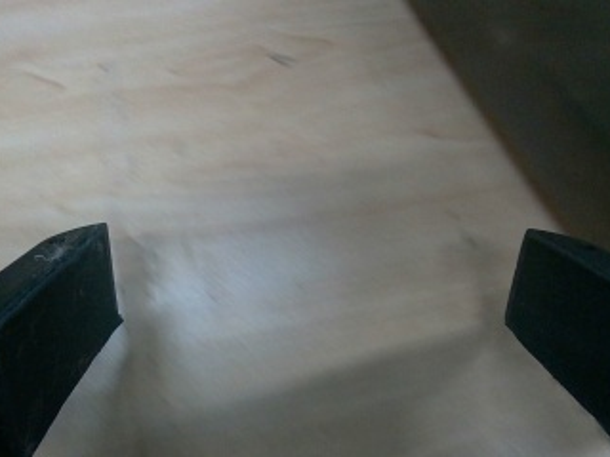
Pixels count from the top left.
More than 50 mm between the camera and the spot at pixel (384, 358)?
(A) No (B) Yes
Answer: B
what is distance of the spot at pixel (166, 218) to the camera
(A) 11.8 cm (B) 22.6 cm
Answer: A
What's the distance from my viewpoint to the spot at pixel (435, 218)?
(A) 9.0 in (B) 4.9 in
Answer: B
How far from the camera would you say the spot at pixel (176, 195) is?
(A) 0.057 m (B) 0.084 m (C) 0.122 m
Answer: C
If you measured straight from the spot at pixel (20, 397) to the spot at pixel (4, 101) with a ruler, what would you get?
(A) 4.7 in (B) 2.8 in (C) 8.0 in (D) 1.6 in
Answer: A
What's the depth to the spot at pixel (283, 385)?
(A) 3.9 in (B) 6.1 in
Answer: A
